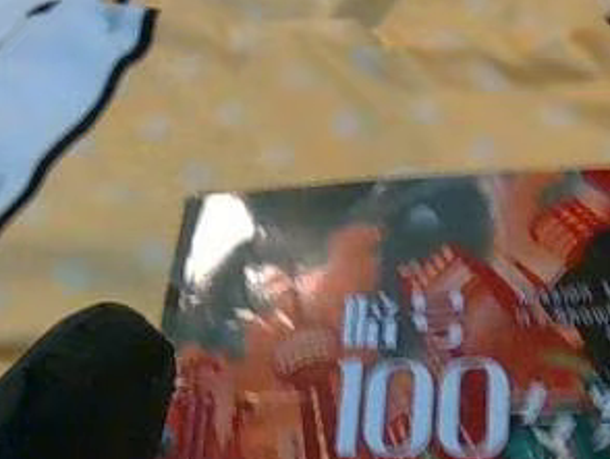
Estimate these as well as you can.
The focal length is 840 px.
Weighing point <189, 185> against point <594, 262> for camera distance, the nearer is point <594, 262>.
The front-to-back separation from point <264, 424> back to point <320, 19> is 0.099 m.
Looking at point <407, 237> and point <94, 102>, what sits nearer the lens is point <407, 237>.
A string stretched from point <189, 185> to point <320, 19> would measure 0.087 m.
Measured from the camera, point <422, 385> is 0.202 m away.
